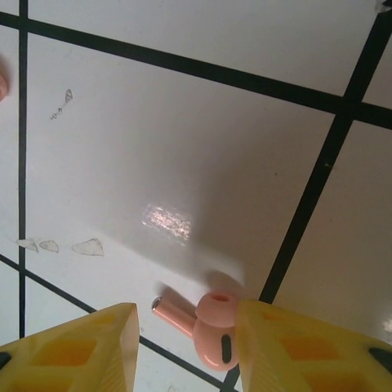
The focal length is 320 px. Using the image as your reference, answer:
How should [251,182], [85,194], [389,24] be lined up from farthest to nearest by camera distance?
[85,194] → [251,182] → [389,24]

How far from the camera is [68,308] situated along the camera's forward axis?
13.6cm

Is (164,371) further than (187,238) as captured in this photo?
Yes

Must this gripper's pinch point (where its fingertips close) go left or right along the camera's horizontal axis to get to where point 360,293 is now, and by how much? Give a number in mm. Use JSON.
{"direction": "right", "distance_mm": 46}

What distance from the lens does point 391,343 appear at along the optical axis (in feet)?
0.28

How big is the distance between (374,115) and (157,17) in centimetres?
5.8

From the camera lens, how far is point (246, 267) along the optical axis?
0.316ft

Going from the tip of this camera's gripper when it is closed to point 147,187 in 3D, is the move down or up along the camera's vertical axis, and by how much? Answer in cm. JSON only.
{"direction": "up", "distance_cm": 3.8}

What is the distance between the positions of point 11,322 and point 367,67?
0.600 feet

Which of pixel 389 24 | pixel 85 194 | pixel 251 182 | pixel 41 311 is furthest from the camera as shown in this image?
pixel 41 311

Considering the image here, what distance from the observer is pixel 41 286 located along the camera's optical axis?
13.8 centimetres

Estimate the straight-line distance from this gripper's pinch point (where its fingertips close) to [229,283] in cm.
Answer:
1.7

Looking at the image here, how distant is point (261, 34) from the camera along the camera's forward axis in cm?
7.6

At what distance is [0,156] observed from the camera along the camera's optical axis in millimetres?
123

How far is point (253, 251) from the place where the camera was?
9.4cm

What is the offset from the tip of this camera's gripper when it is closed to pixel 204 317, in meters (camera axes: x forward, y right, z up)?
(0.007, 0.006, -0.002)

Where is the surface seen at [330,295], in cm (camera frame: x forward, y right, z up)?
(8.9, 3.7, -2.7)

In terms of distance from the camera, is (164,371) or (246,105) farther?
(164,371)

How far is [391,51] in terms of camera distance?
6.8 cm

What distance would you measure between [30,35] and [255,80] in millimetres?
74

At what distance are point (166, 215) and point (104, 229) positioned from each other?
27 mm

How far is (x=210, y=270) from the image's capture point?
102mm

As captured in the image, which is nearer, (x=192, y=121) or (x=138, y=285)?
(x=192, y=121)

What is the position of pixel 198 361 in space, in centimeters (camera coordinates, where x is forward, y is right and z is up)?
(11.6, 0.1, -6.0)

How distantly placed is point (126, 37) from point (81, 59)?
17 millimetres

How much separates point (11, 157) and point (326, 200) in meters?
0.11

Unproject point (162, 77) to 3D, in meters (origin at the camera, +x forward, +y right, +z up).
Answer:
(0.088, -0.009, 0.033)
